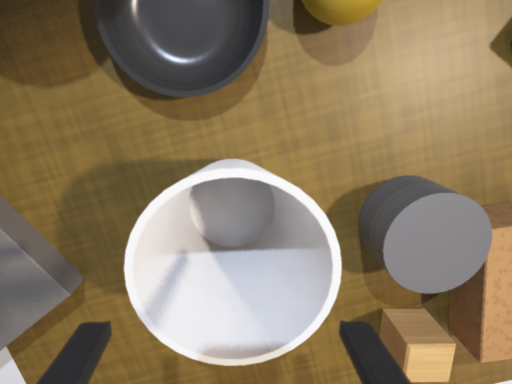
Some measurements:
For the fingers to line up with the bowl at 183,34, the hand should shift 0.02 metres left.
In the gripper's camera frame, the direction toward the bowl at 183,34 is up.
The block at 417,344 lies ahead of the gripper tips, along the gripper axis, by 0.09 metres.
